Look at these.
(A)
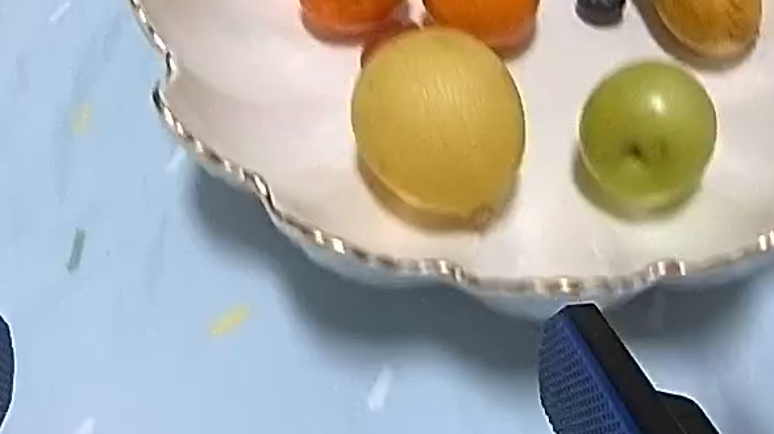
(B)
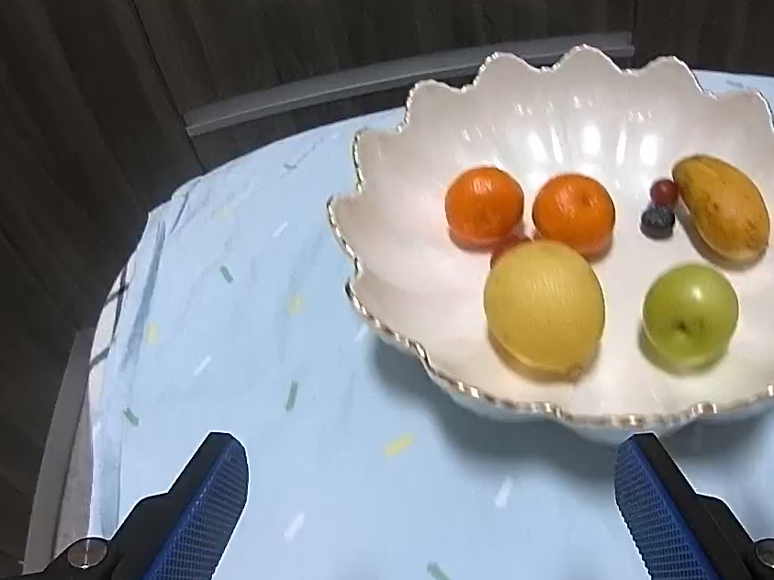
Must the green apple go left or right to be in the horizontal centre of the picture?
left
